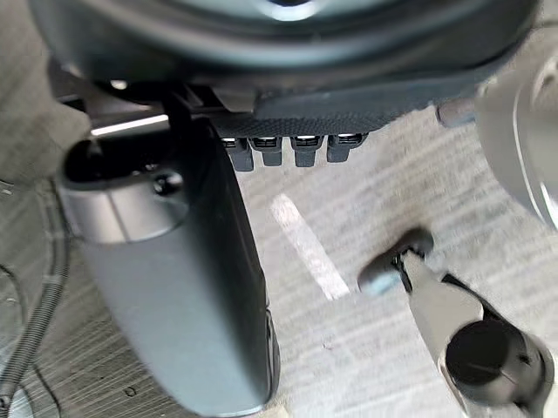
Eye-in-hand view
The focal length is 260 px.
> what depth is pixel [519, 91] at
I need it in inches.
~6.9 inches
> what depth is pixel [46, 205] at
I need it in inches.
~27.4 inches
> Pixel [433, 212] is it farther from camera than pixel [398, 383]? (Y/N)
N
